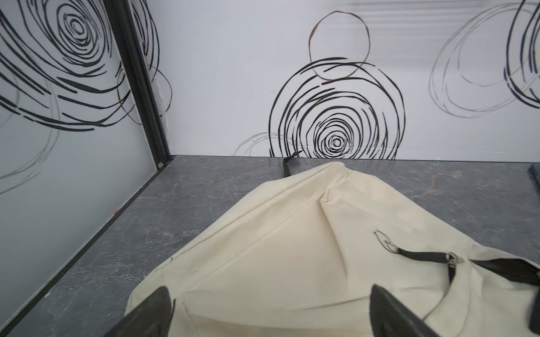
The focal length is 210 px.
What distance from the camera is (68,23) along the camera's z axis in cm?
33.0

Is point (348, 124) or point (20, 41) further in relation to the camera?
point (348, 124)

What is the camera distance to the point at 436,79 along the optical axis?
445 mm

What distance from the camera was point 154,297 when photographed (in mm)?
82

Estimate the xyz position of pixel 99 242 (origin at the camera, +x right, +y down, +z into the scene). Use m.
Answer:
(-0.236, 0.096, 0.292)

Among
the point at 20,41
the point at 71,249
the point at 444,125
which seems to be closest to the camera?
the point at 20,41

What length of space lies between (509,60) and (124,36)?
29.71 inches

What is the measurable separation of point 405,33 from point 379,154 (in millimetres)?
239

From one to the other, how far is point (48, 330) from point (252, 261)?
205mm

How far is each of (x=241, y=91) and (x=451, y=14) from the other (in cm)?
42.3

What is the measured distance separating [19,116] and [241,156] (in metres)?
0.370

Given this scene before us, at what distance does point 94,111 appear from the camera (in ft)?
1.219

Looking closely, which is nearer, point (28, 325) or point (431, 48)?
point (28, 325)

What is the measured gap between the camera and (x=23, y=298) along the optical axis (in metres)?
0.262

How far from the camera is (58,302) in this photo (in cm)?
22.5

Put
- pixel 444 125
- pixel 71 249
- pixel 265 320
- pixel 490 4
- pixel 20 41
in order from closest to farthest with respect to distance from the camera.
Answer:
pixel 265 320 → pixel 20 41 → pixel 71 249 → pixel 490 4 → pixel 444 125

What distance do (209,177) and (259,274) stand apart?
0.240 metres

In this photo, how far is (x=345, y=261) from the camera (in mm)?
239

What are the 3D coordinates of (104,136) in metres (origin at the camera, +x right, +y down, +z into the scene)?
(-0.301, -0.054, 0.389)

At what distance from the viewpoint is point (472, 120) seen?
1.542 ft

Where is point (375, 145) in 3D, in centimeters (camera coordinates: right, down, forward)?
(25.6, -5.1, 51.3)

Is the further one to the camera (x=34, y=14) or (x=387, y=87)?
(x=387, y=87)

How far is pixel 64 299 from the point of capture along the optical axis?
0.228 metres
